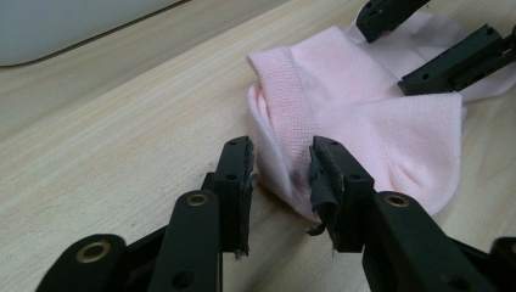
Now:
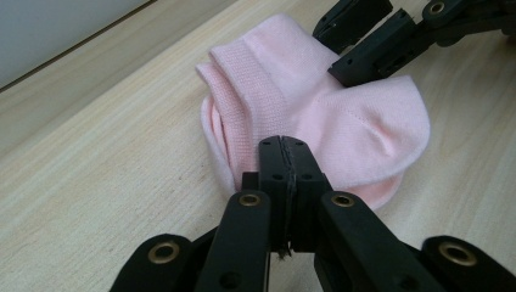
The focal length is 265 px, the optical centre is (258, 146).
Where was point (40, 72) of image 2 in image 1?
[85, 46]
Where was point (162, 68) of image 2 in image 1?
[202, 57]
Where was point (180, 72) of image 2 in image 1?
[220, 63]
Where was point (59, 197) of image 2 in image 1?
[87, 165]
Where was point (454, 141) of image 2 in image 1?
[495, 165]
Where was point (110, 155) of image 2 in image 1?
[142, 131]
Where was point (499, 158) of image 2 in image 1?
out of view
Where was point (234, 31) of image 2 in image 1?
[276, 31]
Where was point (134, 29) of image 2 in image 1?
[179, 18]
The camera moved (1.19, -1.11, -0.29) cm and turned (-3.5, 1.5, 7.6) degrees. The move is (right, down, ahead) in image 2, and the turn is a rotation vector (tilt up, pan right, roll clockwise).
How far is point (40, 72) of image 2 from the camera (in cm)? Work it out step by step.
Match in image 1: (85, 46)
Lens distortion: small
Without the rotation = (85, 46) rotated by (3.5, -1.5, -7.6) degrees = (57, 51)
Disparity in y = 51 - 72 = -21 px
Pixels from centre = 51 - 146 = -95 px
Depth = (focal length × move down - pixels from centre × move ahead) / disparity = (265 × (-1.11) - (-95) × (-0.29)) / (-21) = (-294.15 - 27.55) / (-21) = -321.7 / (-21) = 15.3 cm
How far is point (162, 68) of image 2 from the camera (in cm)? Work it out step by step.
Match in image 1: (202, 57)
Lens distortion: small
Without the rotation = (202, 57) rotated by (3.5, -1.5, -7.6) degrees = (181, 47)
Disparity in y = 47 - 68 = -21 px
Pixels from centre = 47 - 146 = -99 px
Depth = (focal length × move down - pixels from centre × move ahead) / disparity = (265 × (-1.11) - (-99) × (-0.29)) / (-21) = (-294.15 - 28.71) / (-21) = -322.86 / (-21) = 15.4 cm
